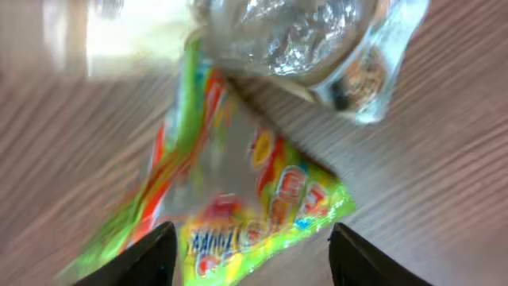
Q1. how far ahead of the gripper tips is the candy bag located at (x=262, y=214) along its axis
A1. 3.2 inches

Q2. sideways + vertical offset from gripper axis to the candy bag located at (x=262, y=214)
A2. 0.3 inches right and 2.3 inches down

